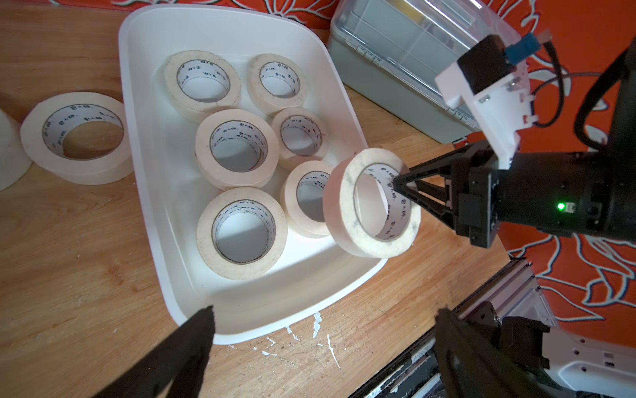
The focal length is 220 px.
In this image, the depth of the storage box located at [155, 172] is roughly 28.1 centimeters.
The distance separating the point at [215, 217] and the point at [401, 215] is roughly 23.3 centimeters.
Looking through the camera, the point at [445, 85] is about 20.0 centimeters away.
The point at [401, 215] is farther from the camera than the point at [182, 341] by 19.5 centimeters.
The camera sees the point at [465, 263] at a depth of 52.8 centimeters.
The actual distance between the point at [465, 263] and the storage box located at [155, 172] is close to 63.1 centimeters.
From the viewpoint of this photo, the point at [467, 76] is 18.6 centimeters away.
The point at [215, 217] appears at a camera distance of 28.6 centimeters.
